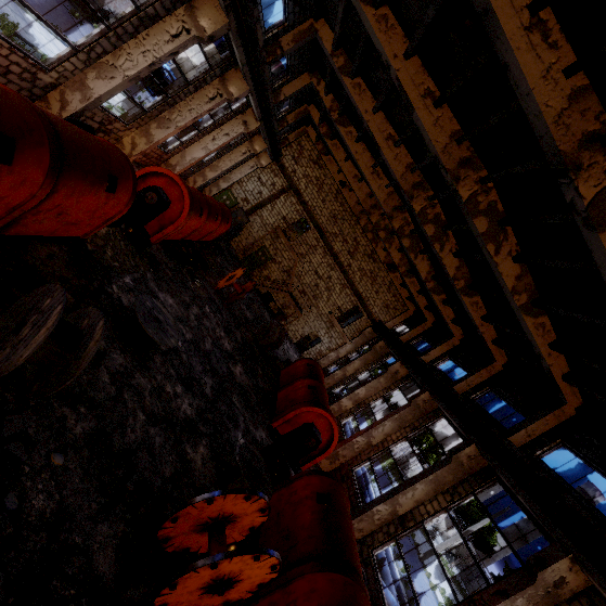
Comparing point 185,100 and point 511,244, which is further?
point 185,100

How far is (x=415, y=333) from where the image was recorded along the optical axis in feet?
84.6

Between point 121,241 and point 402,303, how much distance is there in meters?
24.1

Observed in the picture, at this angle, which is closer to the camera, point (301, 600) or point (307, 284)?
point (301, 600)

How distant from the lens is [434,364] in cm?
2084

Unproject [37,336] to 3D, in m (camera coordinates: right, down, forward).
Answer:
(-3.65, 0.45, 4.91)

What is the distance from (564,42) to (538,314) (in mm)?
8306

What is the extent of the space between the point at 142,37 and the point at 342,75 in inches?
313

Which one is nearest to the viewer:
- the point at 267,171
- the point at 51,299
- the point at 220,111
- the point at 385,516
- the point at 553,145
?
the point at 51,299

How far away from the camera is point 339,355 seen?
99.9 feet

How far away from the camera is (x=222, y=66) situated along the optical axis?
13.8 meters

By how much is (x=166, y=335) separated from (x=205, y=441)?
3071mm

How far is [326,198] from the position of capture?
28.5 m

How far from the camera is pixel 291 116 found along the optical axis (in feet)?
75.6

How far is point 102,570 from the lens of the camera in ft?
16.9

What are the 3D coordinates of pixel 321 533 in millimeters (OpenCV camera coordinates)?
(444, 5363, 8256)

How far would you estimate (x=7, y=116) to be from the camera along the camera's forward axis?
5.13 m

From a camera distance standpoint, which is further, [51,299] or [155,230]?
[155,230]

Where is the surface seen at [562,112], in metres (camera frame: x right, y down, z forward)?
(5.00, -3.68, 6.42)

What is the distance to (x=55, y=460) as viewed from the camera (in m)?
5.36

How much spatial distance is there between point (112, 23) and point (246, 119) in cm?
997

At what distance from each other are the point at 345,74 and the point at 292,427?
1507 cm

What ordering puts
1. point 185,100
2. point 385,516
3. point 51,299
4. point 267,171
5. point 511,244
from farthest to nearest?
point 267,171, point 185,100, point 385,516, point 511,244, point 51,299
